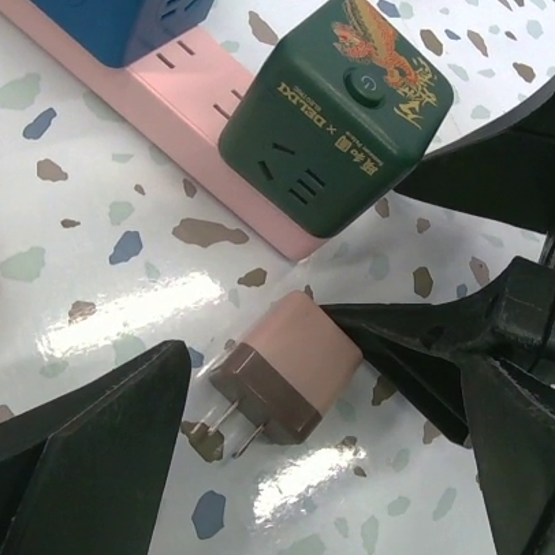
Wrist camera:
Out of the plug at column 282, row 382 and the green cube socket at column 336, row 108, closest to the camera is the green cube socket.
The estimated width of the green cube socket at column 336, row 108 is 7.5 centimetres.
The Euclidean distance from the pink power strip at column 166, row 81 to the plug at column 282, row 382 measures 12.0 centimetres.
